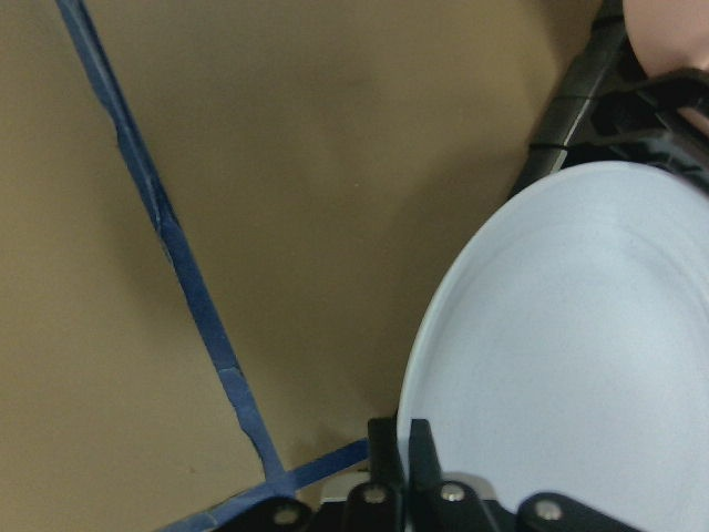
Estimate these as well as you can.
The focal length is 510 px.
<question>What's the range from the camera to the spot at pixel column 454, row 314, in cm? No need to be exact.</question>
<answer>It's about 17 centimeters away.</answer>
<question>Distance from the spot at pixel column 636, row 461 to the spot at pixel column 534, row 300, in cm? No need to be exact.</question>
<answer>They're about 8 centimeters apart.</answer>
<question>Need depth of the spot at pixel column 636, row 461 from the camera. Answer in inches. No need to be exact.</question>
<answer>Close to 8 inches.</answer>
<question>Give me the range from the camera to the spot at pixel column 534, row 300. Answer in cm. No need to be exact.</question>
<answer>18 centimeters.</answer>
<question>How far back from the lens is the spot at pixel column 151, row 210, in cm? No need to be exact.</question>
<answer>21 centimeters, roughly.</answer>
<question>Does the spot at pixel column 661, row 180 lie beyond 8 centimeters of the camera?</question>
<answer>yes</answer>
